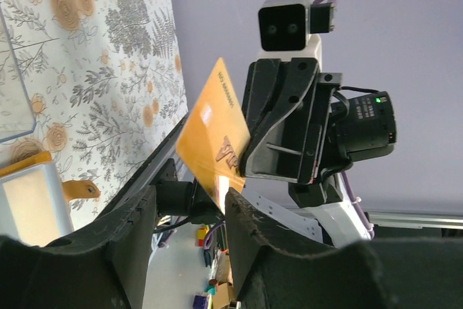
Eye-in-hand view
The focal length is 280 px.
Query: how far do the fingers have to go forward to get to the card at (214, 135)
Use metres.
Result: 0.015 m from the fingertips.
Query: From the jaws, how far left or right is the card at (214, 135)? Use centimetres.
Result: Best guess: 1.3 cm right.
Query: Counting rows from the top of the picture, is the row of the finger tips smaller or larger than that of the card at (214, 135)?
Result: The row number is larger for the finger tips.
